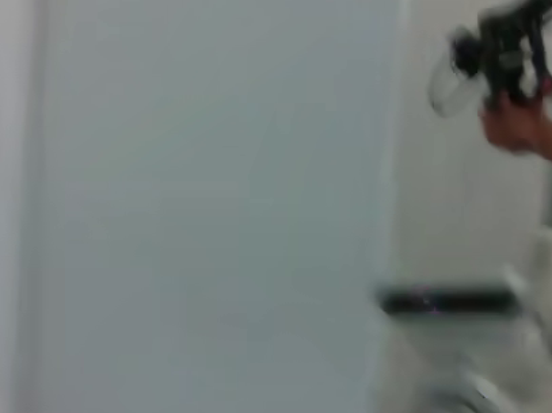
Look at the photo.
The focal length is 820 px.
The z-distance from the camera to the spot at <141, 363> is 0.886 m.
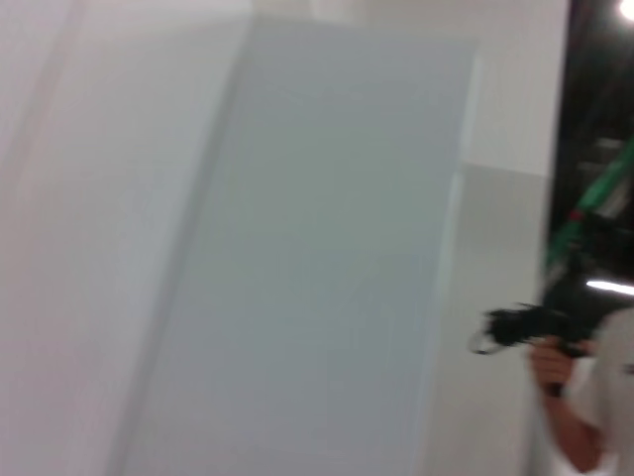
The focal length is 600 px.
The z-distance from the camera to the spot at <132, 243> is 0.720 m.
